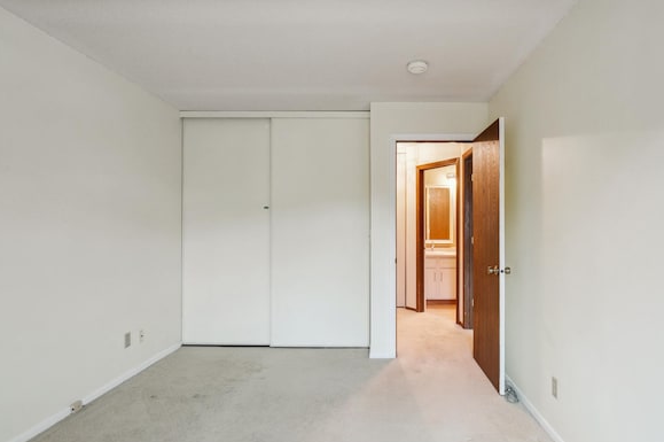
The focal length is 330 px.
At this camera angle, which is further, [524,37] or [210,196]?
[210,196]

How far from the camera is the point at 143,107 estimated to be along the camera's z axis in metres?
2.85

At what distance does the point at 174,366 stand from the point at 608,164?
3.39m

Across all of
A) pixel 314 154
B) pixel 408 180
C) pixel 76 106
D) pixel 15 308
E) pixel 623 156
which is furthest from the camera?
pixel 408 180

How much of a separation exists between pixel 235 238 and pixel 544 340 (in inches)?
109

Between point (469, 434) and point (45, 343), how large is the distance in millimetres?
2642

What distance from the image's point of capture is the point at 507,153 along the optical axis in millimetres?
2595

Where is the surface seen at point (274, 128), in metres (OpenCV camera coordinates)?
(-0.60, -0.97, 3.40)

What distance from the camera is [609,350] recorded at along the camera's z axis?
4.95 ft

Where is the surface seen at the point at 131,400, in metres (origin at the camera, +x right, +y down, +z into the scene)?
(-1.45, 1.29, 2.36)

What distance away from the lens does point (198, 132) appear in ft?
11.3

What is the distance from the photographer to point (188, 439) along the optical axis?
194 cm

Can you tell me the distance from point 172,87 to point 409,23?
81.3 inches

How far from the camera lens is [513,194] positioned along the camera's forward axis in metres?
2.51

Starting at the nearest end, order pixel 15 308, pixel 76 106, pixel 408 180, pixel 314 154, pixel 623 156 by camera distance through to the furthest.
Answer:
pixel 623 156
pixel 15 308
pixel 76 106
pixel 314 154
pixel 408 180

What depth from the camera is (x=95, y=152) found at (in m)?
2.33

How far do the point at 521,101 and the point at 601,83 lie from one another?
0.87m

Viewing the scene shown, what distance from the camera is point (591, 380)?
1633 millimetres

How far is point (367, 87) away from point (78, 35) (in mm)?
2047

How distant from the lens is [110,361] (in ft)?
8.16

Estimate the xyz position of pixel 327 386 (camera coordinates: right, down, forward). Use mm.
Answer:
(-39, 1294, 2591)

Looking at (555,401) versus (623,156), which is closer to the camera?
(623,156)
